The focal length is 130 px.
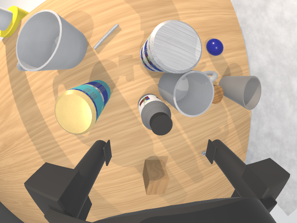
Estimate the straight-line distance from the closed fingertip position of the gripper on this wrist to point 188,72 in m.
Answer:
0.12

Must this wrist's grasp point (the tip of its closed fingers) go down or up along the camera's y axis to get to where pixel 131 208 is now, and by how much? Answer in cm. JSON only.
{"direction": "down", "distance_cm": 33.4}

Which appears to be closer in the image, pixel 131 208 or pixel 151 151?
pixel 151 151

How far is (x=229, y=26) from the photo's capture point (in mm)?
238

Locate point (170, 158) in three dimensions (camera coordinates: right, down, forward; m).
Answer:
(0.061, 0.128, 0.330)

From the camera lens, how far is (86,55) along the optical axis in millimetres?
219

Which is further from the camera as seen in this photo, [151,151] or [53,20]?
[151,151]

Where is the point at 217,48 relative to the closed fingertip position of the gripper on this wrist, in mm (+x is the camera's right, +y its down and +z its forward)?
(133, -161, 116)

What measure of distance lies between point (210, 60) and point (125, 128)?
25.3cm

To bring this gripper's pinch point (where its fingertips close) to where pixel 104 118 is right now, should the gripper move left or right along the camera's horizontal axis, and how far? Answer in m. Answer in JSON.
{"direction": "left", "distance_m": 0.104}

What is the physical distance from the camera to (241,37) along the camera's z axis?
0.826 ft

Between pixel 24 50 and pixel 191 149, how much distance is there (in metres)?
0.43

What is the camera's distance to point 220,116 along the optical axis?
12.37 inches

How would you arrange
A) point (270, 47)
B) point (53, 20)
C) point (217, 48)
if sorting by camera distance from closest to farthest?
point (53, 20), point (217, 48), point (270, 47)

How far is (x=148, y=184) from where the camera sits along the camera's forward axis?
9.93 inches

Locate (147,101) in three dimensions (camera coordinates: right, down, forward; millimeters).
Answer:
(-1, -17, 213)

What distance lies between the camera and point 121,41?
0.22 metres

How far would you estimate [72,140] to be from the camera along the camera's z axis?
269 millimetres

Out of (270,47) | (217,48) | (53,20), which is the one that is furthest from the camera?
(270,47)

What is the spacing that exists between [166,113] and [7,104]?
0.42 meters

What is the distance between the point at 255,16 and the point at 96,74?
0.60 metres

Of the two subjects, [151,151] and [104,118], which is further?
[151,151]

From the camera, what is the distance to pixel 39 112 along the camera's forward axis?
0.766 ft

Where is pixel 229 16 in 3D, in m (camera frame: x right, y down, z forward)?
(0.219, -0.255, 0.229)

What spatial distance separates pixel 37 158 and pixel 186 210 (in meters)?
0.44

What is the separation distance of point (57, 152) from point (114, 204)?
0.893 ft

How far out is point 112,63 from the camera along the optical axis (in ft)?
0.77
